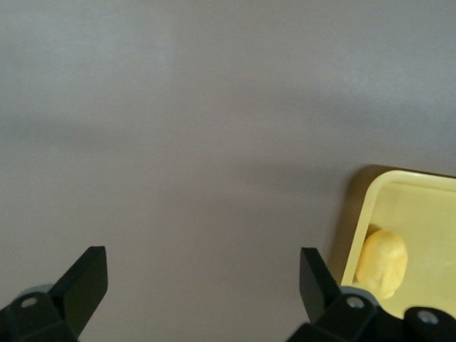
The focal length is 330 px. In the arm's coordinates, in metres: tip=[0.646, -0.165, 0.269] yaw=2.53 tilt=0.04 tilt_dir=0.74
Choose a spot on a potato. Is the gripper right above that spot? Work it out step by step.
Potato: at (383, 261)
Where the gripper would land: (218, 166)
Offset right in the picture ≈ 0.203 m
Offset up in the picture ≈ -0.118 m
Picture right, in the arm's axes = (cos(yaw), sin(yaw)) = (cos(2.53), sin(2.53)) = (-0.819, 0.574)
Picture up, in the arm's axes = (-sin(yaw), cos(yaw)) = (-0.574, -0.819)
Move = offset right × picture right + offset up × picture up = 0.203 × (-0.819, 0.574) + (-0.118) × (-0.574, -0.819) = (-0.099, 0.213) m
Target = tip + move = (0.646, -0.165) + (-0.099, 0.213) = (0.547, 0.048) m
Distance to move = √((-0.099)² + 0.213²) = 0.235 m
Lined up (within 0.02 m)? 0.235 ≥ 0.02, so no
